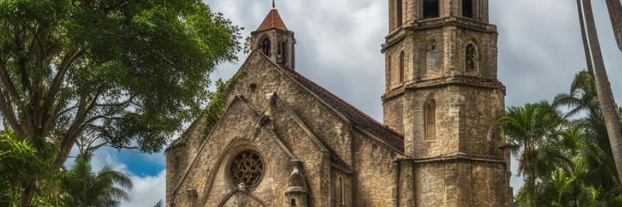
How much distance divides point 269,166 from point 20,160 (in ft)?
62.5

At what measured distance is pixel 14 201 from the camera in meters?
14.9

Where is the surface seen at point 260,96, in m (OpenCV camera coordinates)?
(-1.92, -0.27, 37.39)

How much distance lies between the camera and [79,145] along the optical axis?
30.1 m

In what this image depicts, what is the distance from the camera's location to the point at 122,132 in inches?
947

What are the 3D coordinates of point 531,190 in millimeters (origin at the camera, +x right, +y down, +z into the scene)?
(7815, 3073, 34739)

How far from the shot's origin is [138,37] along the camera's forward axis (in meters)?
21.2

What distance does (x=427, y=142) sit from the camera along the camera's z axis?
3358 centimetres

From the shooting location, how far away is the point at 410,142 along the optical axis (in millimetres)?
33789

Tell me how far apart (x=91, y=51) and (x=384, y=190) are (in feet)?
49.8

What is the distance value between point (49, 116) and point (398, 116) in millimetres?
18788

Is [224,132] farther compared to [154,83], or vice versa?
[224,132]

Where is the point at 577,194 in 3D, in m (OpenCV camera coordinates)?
(12.20, 4.20, 44.95)

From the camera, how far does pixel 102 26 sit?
20551mm

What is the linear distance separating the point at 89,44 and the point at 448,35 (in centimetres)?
1696

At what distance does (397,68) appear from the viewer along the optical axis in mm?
36902

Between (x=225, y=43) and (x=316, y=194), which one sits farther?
(x=316, y=194)

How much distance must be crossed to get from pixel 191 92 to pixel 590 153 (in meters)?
20.2

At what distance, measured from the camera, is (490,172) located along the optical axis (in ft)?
108

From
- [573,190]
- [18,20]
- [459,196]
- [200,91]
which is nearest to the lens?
[18,20]

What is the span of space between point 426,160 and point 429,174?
1.61 feet

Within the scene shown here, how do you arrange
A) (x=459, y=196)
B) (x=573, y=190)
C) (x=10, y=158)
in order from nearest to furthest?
1. (x=10, y=158)
2. (x=459, y=196)
3. (x=573, y=190)

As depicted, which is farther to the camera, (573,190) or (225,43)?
(573,190)
